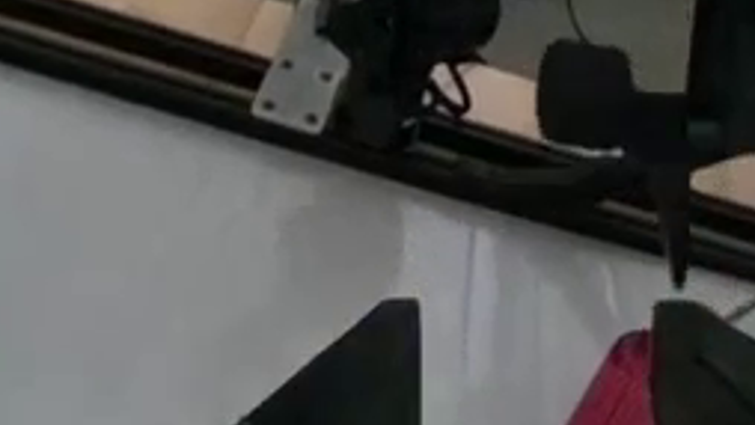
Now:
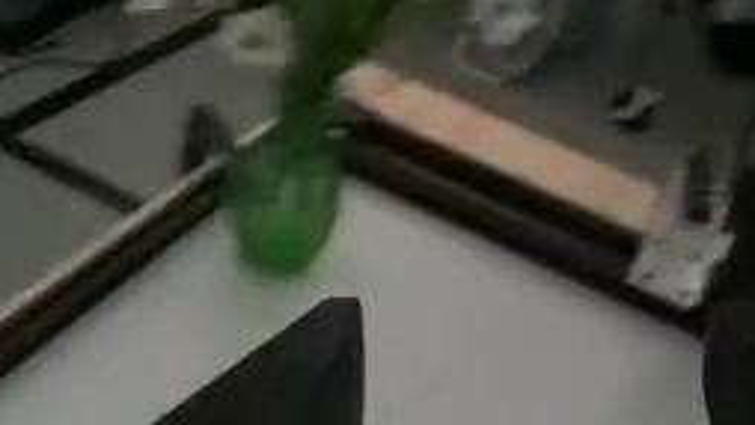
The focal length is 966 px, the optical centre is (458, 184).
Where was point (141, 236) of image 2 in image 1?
out of view
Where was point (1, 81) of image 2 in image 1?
out of view
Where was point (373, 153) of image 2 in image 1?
out of view
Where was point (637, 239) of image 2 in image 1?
[264, 65]
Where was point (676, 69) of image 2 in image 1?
out of view
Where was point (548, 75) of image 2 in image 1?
out of view
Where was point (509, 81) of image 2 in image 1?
out of view
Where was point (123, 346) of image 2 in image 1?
out of view
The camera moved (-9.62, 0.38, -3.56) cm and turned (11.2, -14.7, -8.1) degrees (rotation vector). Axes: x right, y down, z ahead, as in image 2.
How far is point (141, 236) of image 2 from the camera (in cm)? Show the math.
In image 1: out of view, so can't triangulate
Depth by eye ≈ 62.6 cm
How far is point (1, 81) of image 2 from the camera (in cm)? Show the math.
In image 1: out of view, so can't triangulate
Depth by eye ≈ 224.5 cm
